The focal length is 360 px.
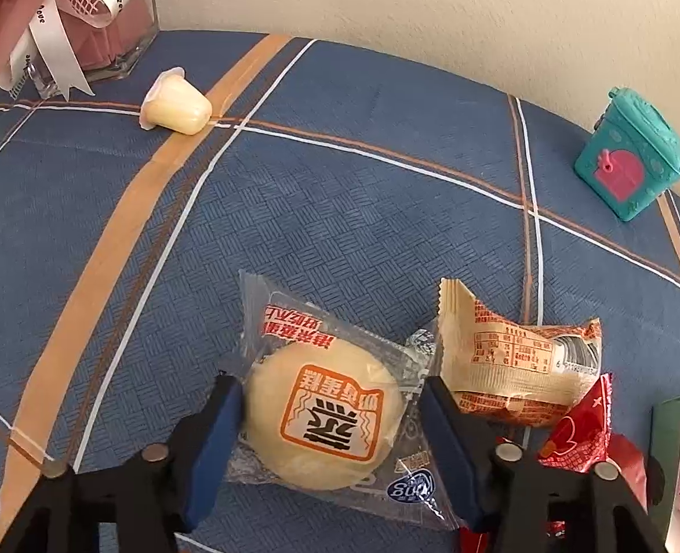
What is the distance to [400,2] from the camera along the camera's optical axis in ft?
0.867

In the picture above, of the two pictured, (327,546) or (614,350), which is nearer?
(327,546)

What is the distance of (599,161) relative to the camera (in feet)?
0.715

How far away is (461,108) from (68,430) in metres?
0.329

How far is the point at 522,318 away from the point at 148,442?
190 millimetres

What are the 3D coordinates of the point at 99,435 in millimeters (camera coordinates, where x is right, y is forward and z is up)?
(-106, 120, -69)

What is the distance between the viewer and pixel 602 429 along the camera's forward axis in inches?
3.88

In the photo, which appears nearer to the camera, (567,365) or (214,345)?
(567,365)

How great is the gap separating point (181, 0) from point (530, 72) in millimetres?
377

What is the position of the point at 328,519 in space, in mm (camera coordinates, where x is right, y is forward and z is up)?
(-4, 120, -97)

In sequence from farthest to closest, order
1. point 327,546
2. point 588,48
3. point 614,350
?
point 588,48
point 614,350
point 327,546

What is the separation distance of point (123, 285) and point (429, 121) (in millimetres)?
223

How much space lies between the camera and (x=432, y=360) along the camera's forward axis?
12.4 centimetres

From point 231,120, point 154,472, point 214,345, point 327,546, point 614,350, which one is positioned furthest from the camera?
point 231,120

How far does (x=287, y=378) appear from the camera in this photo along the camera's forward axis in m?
0.104

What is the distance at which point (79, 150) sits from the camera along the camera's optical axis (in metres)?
0.192

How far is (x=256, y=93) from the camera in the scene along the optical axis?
0.231 meters

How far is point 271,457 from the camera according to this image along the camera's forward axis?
0.323 ft

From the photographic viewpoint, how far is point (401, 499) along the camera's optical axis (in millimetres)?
96

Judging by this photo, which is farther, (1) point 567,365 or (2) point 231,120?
(2) point 231,120

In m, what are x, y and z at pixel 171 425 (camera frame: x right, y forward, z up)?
(-0.071, 0.129, -0.062)

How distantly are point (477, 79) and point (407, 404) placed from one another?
13.34 inches

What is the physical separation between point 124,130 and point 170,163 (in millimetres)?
62
